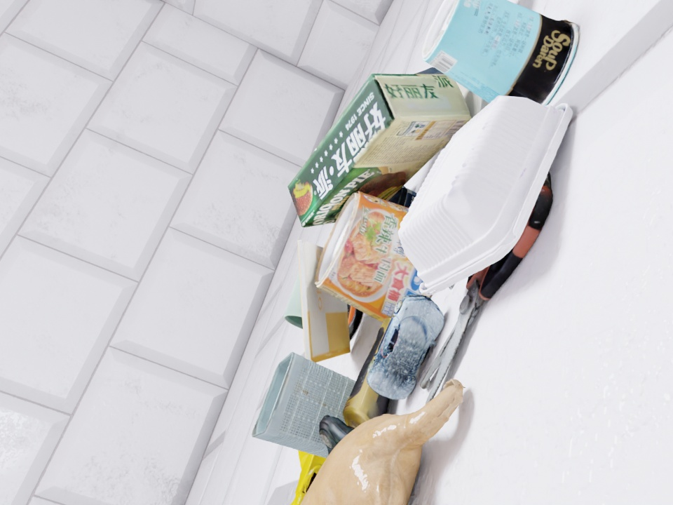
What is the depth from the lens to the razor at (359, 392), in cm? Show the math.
Edge pixels: (388, 325), (319, 434)
Real span across the line of sight ≈ 13.3 cm
Span in the image = √((388 - 319)² + (434 - 325)²) = 129 px
Focal length ≈ 640 px
Distance = focal length · real span / span in the image = 640 · 13.3 / 129 = 66.0 cm
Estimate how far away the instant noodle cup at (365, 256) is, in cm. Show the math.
Edge pixels: (396, 203), (347, 304)
Real span across the line of sight ≈ 13.1 cm
Span in the image = √((396 - 347)² + (304 - 203)²) = 112 px
Distance = focal length · real span / span in the image = 640 · 13.1 / 112 = 74.9 cm
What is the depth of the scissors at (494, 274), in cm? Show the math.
Edge pixels: (551, 178), (420, 387)
Real span across the line of sight ≈ 21.5 cm
Span in the image = √((551 - 420)² + (387 - 178)²) = 247 px
Distance = focal length · real span / span in the image = 640 · 21.5 / 247 = 55.7 cm
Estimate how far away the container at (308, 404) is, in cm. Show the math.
Edge pixels: (317, 363), (286, 447)
Real span across the line of sight ≈ 9.9 cm
Span in the image = √((317 - 286)² + (447 - 363)²) = 90 px
Distance = focal length · real span / span in the image = 640 · 9.9 / 90 = 70.4 cm
